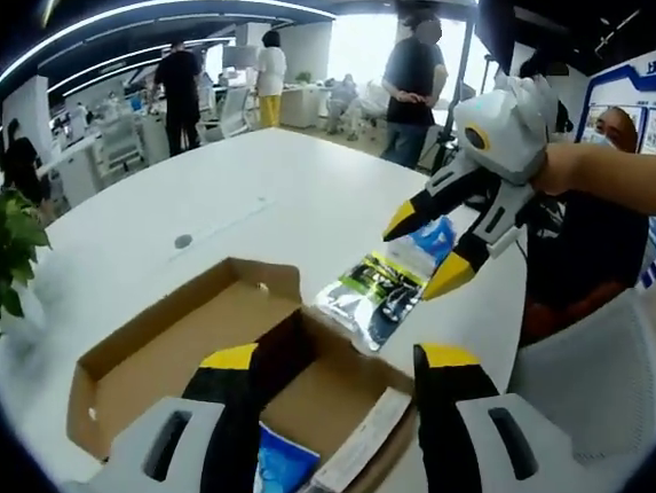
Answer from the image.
- how far is the surface at (x=267, y=248) from the surface at (x=452, y=331) in real life
Give it in centimetres. Just the number.
= 33.9
- how far is the surface at (x=136, y=275) from the surface at (x=289, y=414) in real life
Give it in centimetres. Just the number.
= 36.0
- how far is the surface at (x=237, y=250) from the surface at (x=411, y=289) in real life
Give it in centimetres. Just the number.
= 30.9
- From the camera, how far is the surface at (x=411, y=289)? Give it in centimetres. Just the number.
= 37.0
- in the picture how much farther away the surface at (x=319, y=153) is than the surface at (x=289, y=414)
Give it in centimetres. Just the number.
= 60.0
- What distance separates the surface at (x=237, y=250) from the camera? Give it in centimetres. Just the number.
= 41.8
